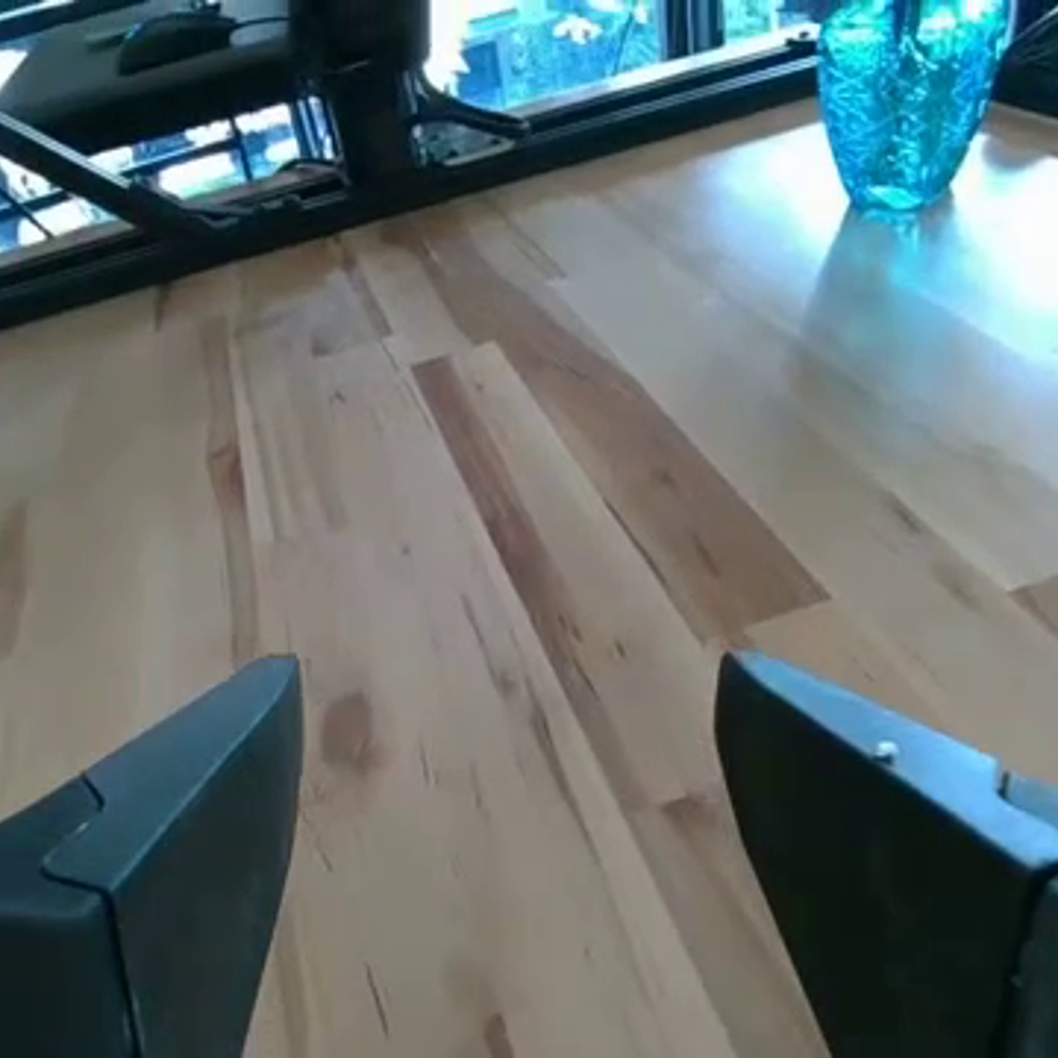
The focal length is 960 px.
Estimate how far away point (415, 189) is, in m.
0.648
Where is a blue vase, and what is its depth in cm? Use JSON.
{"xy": [906, 54], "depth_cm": 45.0}
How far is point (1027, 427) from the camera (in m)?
0.338
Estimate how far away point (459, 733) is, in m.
0.280
